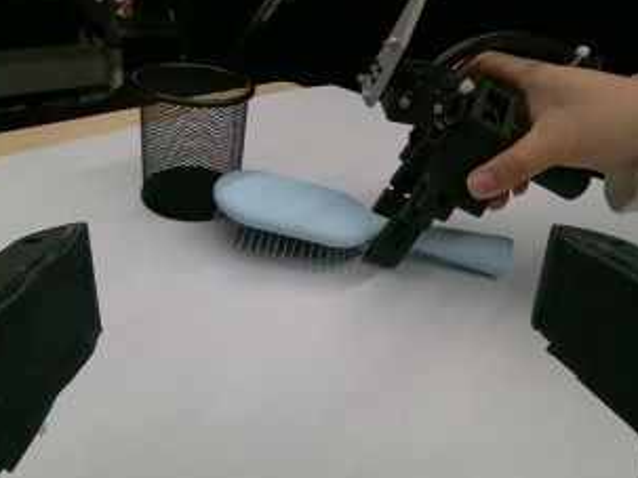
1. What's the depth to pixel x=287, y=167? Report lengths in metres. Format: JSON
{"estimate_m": 0.464}
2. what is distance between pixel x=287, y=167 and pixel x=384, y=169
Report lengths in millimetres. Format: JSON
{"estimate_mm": 106}
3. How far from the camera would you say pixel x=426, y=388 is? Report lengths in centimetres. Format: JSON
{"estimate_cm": 26.0}
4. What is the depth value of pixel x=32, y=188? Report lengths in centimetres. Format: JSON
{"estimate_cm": 35.8}
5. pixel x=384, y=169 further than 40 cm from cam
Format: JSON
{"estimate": true}
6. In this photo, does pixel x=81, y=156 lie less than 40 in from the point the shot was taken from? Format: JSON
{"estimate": true}
